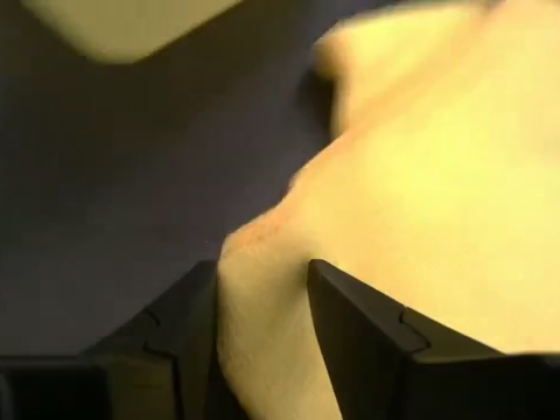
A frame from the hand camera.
The end effector reaches the cloth seen at (442, 202) with its fingertips after moving 75 mm to the right, 8 mm up and 47 mm forward.
